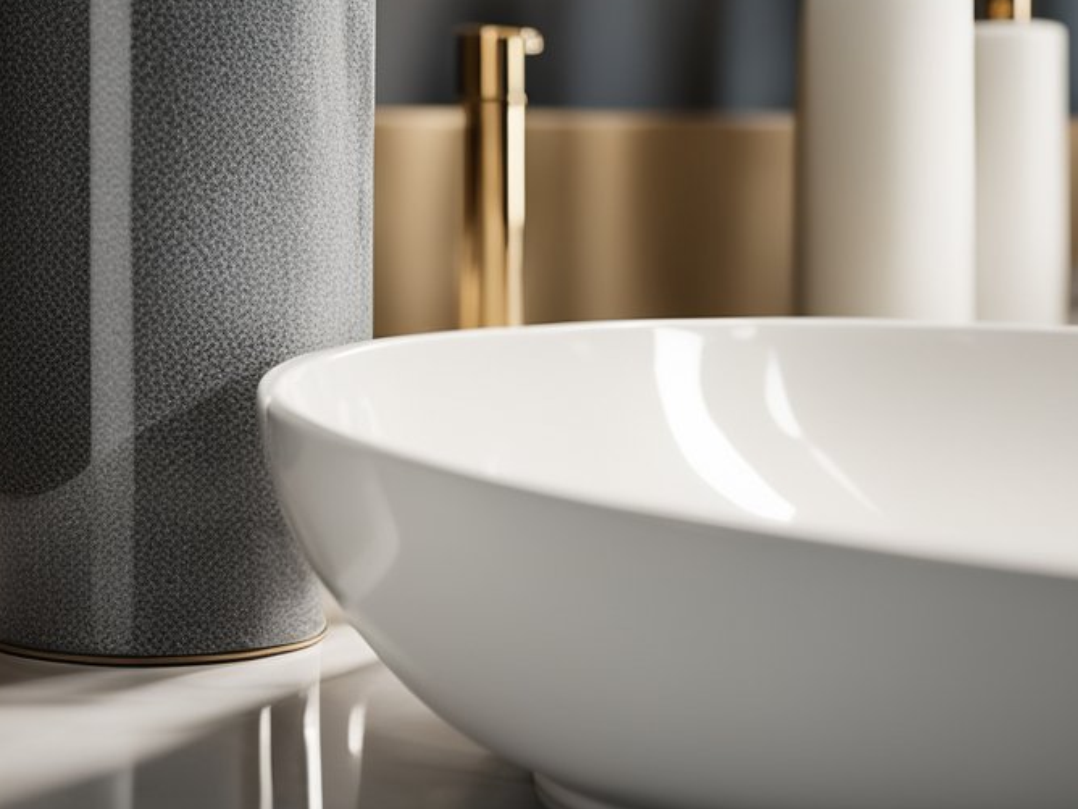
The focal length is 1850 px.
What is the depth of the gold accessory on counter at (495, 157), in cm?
63.9
